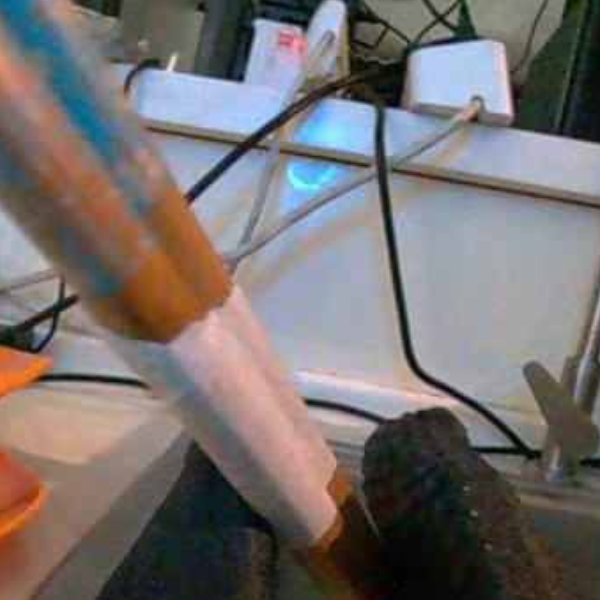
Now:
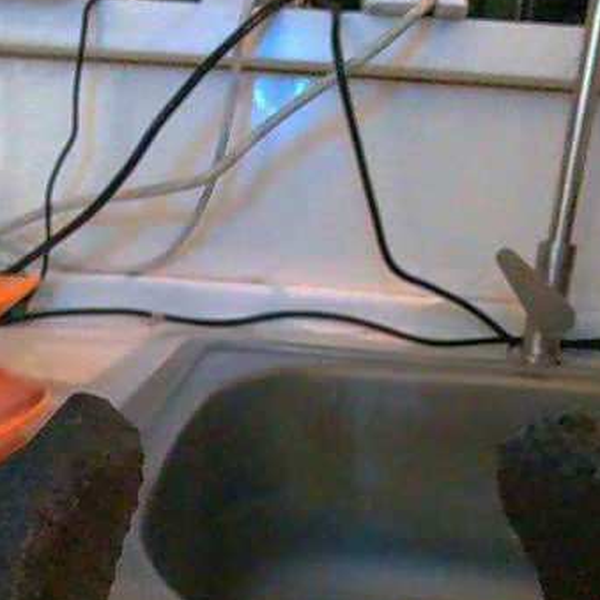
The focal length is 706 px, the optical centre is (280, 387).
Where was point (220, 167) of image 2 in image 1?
[249, 247]
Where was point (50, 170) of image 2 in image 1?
hidden
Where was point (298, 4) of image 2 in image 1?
[339, 95]
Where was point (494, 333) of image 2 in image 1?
[511, 444]
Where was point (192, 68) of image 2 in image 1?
[230, 145]
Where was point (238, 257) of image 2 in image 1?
hidden
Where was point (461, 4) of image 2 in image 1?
[506, 113]
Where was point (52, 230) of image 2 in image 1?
[65, 292]
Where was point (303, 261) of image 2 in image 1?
[321, 348]
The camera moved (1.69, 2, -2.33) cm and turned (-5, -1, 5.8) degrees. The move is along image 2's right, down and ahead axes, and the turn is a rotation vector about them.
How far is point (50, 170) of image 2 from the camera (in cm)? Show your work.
In image 1: hidden, so can't triangulate
Depth by eye: about 54.7 cm
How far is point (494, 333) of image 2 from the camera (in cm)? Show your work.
In image 1: (511, 444)
Lens distortion: small
With the camera's turn undone = (511, 444) rotated by (5, 1, -5.8) degrees = (526, 358)
Shift in x = 526 - 494 = 32 px
Pixels from centre = 526 - 280 = 246 px
Depth = (focal length * move right - pixels from centre * move ahead) / shift = (706 * 1.69 - 246 * (-2.33)) / 32 = (1193.14 - (-573.18)) / 32 = 1766.32 / 32 = 55.2 cm
